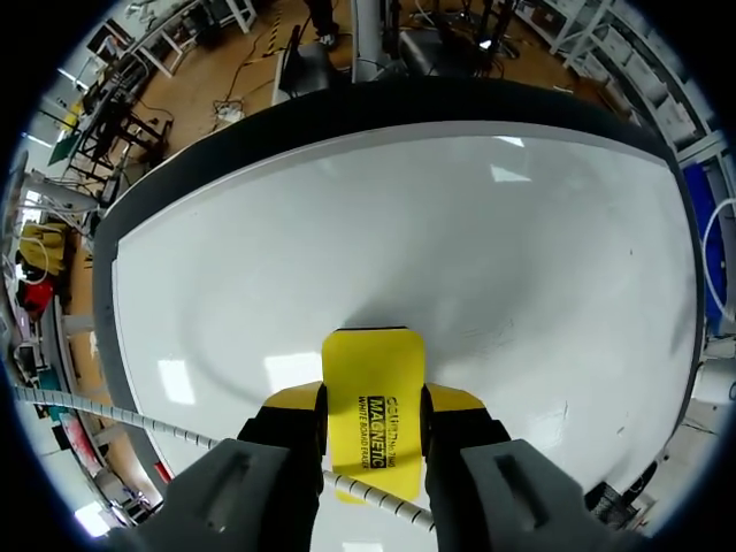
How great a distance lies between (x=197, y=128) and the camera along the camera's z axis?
3.342 feet

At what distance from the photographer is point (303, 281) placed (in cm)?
14.9

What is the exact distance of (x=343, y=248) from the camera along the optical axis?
148 millimetres

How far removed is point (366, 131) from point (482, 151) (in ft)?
0.28

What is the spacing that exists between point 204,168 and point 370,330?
0.671 ft

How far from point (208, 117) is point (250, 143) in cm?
158.9

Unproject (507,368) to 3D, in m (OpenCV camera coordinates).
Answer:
(0.090, 0.059, 0.138)

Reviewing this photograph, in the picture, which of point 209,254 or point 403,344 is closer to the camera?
point 403,344

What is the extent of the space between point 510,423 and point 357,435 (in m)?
0.12

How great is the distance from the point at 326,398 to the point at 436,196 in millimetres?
133

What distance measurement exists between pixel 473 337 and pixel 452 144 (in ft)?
0.44

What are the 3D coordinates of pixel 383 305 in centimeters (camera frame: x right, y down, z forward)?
(0.6, 1.4, 14.5)

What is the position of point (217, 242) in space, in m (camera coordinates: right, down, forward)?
(-0.118, -0.030, 0.155)

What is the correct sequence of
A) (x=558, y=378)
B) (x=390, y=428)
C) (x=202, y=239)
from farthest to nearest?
1. (x=202, y=239)
2. (x=558, y=378)
3. (x=390, y=428)

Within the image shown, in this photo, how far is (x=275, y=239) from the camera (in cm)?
15.1

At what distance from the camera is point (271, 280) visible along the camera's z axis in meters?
0.15

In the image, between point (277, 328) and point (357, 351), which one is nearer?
point (357, 351)

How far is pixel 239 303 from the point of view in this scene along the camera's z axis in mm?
151

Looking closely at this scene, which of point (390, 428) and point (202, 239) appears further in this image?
point (202, 239)

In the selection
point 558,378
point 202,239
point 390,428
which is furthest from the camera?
point 202,239

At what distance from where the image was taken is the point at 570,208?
139 mm

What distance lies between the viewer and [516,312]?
139 millimetres

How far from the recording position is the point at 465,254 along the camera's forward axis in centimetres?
14.3
